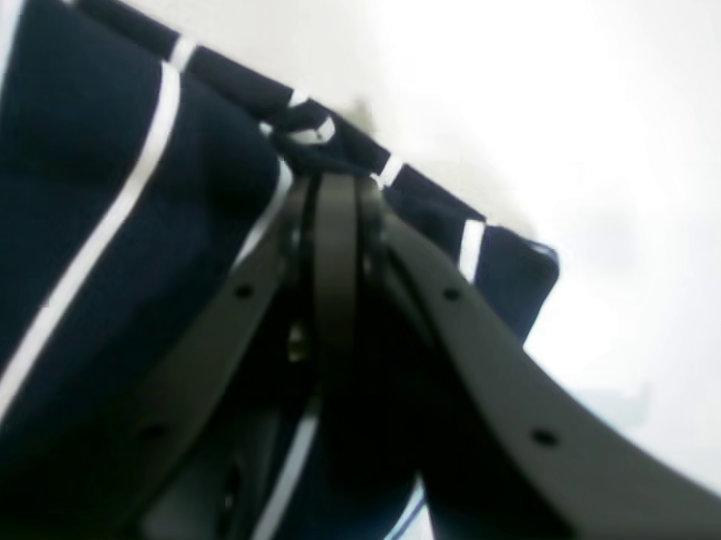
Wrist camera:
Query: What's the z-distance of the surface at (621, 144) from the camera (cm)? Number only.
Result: 11.8
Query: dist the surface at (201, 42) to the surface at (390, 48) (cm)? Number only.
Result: 4.4
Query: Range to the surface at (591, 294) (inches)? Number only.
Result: 5.1
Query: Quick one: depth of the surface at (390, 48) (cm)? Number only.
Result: 11.2
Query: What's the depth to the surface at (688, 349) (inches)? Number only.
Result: 5.2
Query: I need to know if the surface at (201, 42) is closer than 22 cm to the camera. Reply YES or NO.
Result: YES
